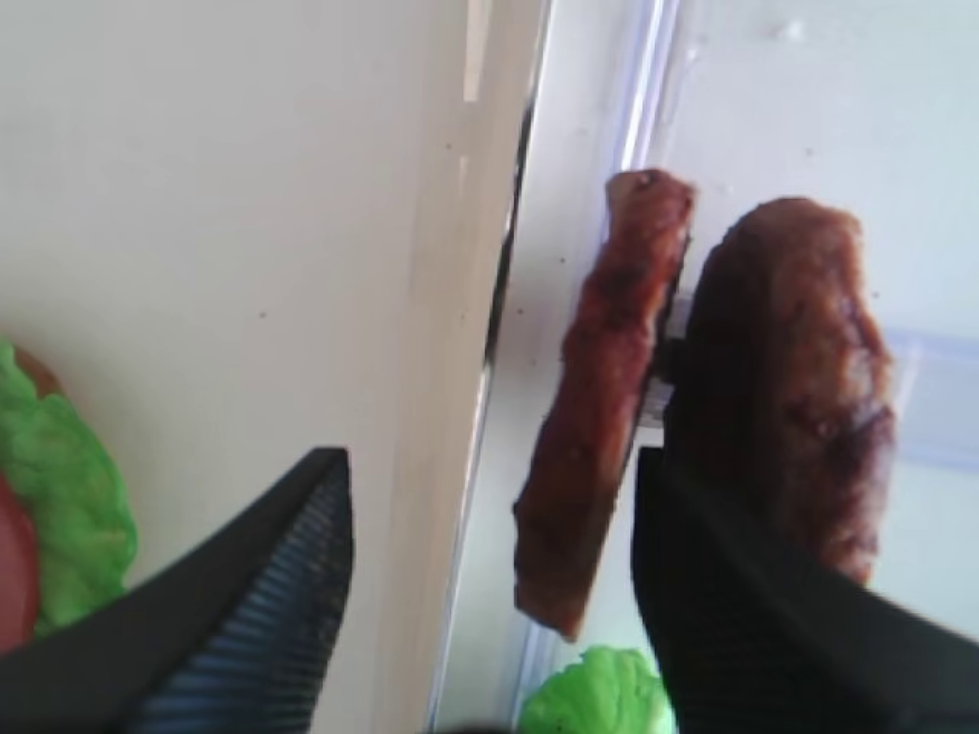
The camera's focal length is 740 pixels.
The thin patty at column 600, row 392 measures 12 mm across.
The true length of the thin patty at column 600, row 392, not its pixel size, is 77 mm.
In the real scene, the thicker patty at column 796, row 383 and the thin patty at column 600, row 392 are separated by 27 mm, point to point.
